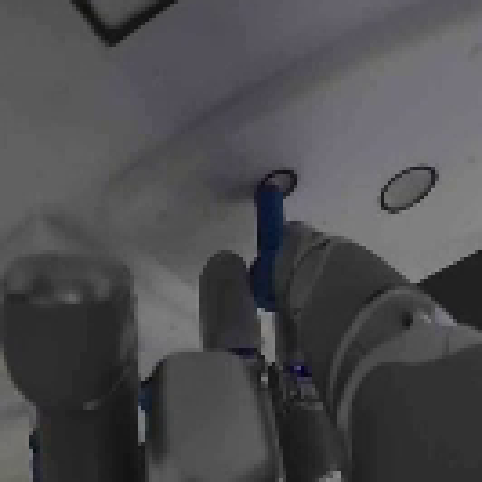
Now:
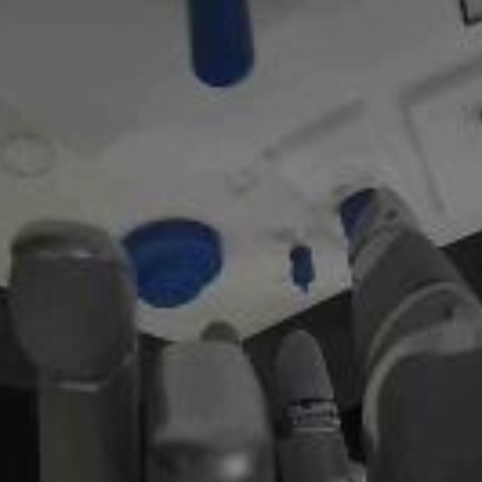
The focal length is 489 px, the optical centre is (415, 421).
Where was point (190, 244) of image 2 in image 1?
out of view
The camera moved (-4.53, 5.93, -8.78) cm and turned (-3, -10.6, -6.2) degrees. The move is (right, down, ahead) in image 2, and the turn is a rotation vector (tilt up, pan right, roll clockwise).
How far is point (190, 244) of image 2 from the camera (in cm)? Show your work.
Match in image 1: out of view, so can't triangulate
Depth by eye ≈ 22.7 cm
